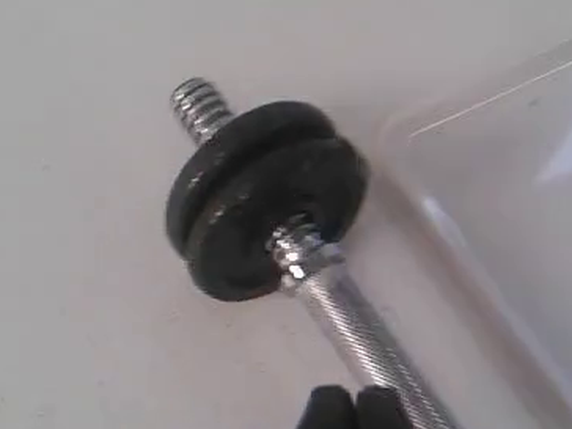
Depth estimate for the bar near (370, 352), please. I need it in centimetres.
~33.3 cm.
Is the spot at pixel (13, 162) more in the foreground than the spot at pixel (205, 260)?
No.
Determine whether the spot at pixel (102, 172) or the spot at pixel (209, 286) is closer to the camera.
The spot at pixel (209, 286).
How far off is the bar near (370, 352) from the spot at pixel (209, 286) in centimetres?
~7.8 cm.
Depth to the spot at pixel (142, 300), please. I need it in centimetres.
~37.9 cm.
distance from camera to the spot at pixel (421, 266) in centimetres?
~40.7 cm.
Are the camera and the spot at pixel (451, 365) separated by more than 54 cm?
No.
